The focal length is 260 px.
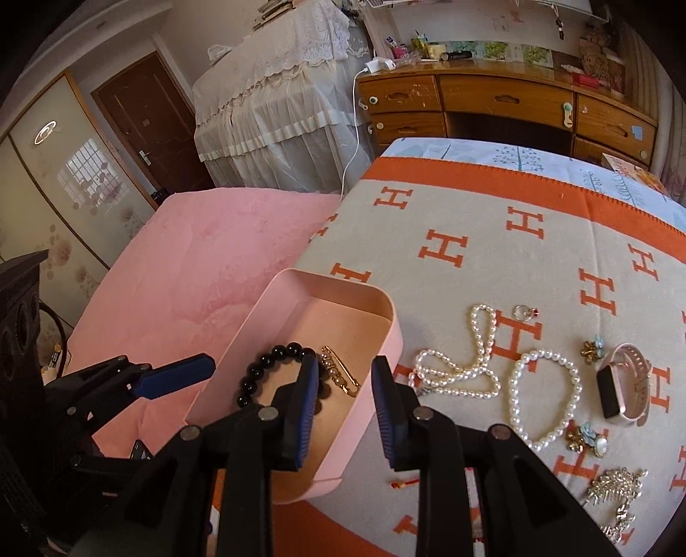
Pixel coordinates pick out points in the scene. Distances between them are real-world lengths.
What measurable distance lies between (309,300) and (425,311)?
0.388 feet

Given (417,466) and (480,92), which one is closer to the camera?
(417,466)

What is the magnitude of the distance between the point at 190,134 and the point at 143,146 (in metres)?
0.596

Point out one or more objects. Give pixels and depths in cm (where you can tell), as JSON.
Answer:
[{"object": "rose-gold watch", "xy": [621, 390]}, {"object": "orange-and-beige blanket", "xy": [471, 223], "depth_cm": 26.4}, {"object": "small ring", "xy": [525, 313]}, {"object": "long pearl strand", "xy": [462, 373]}, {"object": "silver brooch", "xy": [617, 489]}, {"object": "pearl bracelet", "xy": [544, 399]}]

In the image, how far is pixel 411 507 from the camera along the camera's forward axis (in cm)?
13.5

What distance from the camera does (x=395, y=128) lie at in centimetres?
94.0

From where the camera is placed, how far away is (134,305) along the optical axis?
74.5cm

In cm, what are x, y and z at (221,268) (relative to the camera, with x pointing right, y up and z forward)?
(-31.5, 6.8, 62.1)

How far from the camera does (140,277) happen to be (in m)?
0.859

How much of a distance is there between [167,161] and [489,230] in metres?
3.245

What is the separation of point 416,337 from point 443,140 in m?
0.391

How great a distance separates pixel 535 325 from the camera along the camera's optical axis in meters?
0.177

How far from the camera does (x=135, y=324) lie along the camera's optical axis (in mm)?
666

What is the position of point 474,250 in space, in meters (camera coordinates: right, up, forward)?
(0.134, 0.046, 0.242)

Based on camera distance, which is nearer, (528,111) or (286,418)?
(286,418)

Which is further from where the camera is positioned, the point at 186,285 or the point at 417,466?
the point at 186,285

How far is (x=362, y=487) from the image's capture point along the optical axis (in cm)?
15.6

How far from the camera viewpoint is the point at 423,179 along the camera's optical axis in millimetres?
338
